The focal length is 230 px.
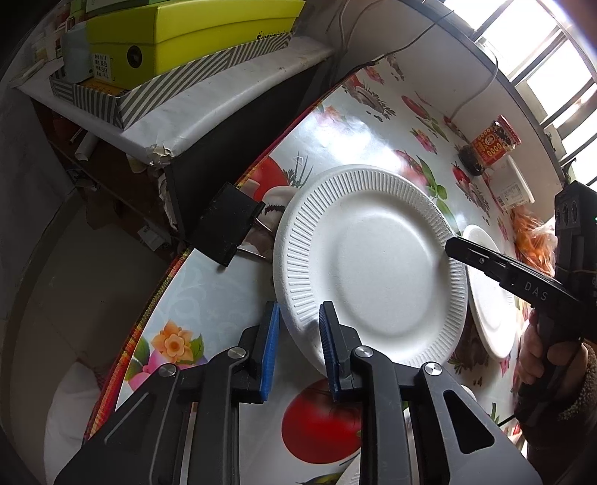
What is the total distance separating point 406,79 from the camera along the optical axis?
381 millimetres

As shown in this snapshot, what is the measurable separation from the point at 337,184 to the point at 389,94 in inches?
12.43

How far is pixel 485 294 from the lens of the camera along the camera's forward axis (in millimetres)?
212

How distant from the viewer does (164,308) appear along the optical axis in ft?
0.34

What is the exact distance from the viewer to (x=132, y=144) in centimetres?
14.0

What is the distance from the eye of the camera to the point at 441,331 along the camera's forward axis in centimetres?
15.4

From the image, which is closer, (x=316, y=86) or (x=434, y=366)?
(x=434, y=366)

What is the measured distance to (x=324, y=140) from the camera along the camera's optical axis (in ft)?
0.65

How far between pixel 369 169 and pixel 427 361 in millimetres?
157

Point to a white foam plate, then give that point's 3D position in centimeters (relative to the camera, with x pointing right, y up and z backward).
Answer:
(373, 269), at (5.5, -1.4, -15.9)

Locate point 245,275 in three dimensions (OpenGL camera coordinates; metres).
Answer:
(-0.031, -0.015, -0.134)

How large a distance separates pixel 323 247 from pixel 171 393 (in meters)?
0.12

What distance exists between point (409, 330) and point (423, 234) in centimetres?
8.7

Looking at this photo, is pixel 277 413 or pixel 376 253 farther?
pixel 376 253

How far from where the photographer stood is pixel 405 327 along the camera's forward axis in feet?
0.49

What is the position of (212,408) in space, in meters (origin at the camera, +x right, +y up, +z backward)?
(-0.024, -0.045, -0.051)

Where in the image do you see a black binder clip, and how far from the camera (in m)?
[228,233], 0.138 m

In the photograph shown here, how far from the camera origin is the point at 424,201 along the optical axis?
183mm

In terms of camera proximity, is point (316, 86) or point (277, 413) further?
point (316, 86)
